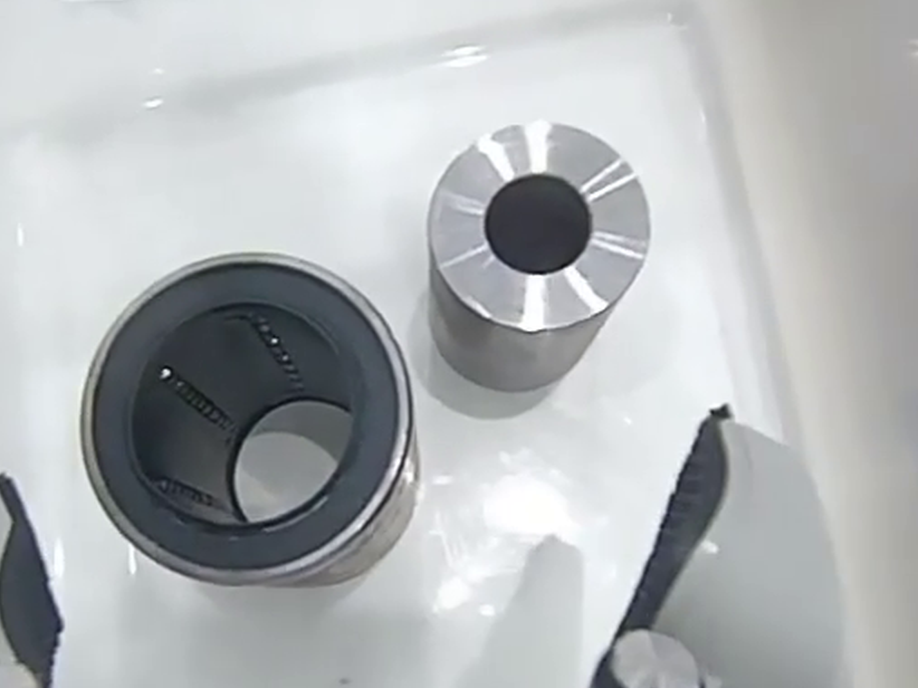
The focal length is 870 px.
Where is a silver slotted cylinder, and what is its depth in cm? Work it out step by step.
Position in the image: (536, 219)
Endpoints: (435, 191), (609, 312)
Apparent size = sqrt((609 - 435)**2 + (312 - 191)**2) = 212 px
True size ~ 3.7 cm
Depth = focal length * true size / apparent size = 870 * 3.7 / 212 = 15.2 cm
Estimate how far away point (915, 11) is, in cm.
12.8
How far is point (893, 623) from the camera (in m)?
0.162
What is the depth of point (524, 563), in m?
0.191
